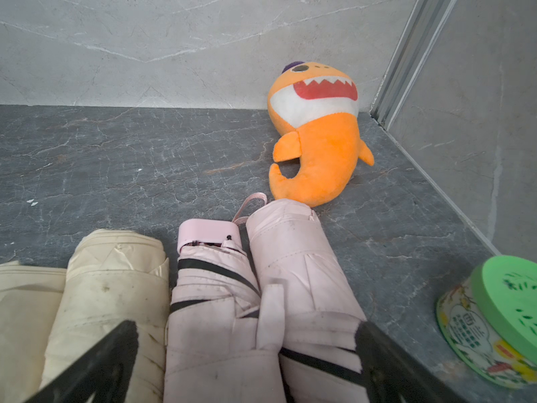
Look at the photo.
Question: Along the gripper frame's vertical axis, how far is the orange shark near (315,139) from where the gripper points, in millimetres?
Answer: Up 33 millimetres.

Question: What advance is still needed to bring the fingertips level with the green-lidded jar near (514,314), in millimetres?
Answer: Approximately 34 millimetres.

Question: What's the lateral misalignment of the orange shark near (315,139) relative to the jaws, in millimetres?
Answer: Right 66 millimetres.

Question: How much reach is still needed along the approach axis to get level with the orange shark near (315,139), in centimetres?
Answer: Approximately 19.3 centimetres.

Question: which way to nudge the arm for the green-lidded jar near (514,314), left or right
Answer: Right.

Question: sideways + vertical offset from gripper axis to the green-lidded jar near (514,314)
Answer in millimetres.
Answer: Right 156 millimetres, then down 31 millimetres.

